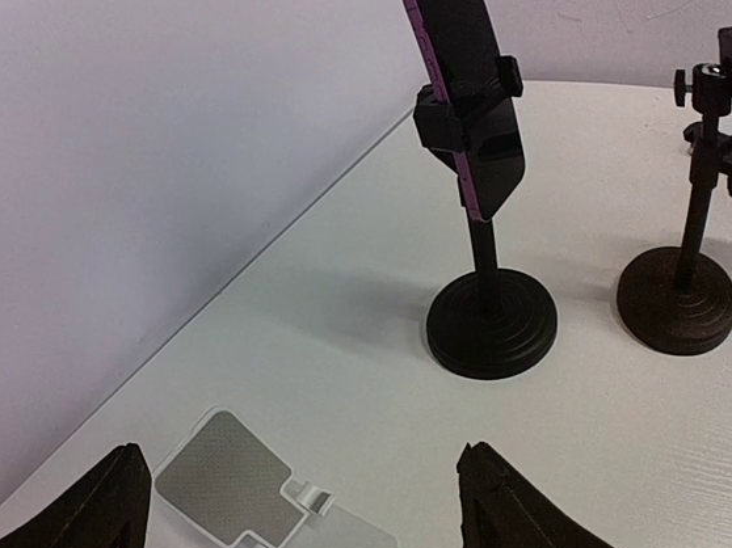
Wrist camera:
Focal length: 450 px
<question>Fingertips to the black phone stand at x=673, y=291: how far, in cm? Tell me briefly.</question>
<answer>My estimate: 34.9 centimetres.</answer>
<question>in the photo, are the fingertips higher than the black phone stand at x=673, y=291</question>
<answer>No.</answer>
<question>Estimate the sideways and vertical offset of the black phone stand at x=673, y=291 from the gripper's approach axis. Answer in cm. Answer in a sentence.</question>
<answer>It's 29.9 centimetres to the right and 6.3 centimetres down in the gripper's frame.</answer>
